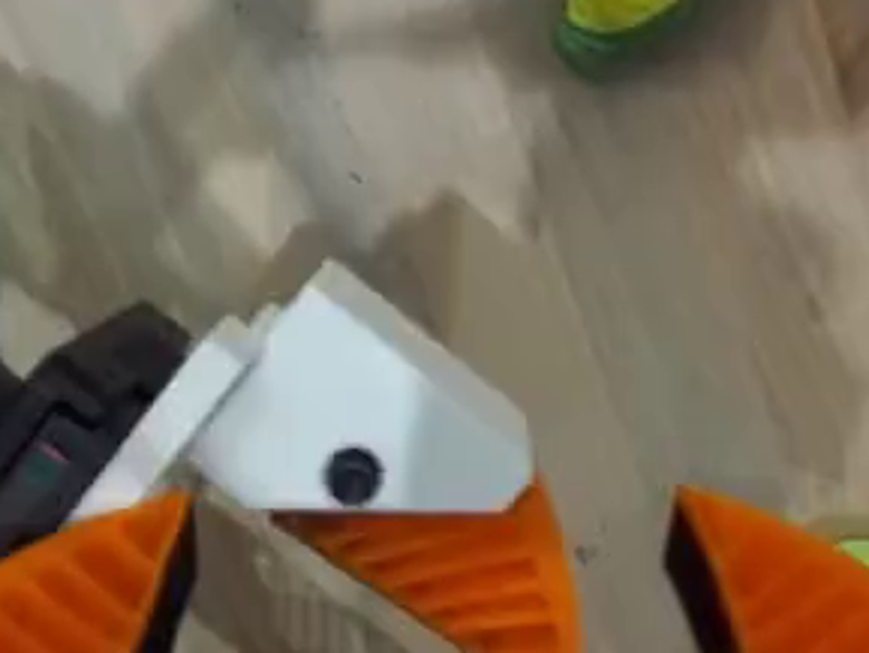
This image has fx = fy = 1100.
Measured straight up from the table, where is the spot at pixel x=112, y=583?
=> 0.252 meters
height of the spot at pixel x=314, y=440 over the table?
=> 0.175 meters
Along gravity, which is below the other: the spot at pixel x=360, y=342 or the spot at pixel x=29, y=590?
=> the spot at pixel x=360, y=342
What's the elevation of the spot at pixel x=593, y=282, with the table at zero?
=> 0.000 meters
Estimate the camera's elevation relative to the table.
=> 0.356 meters
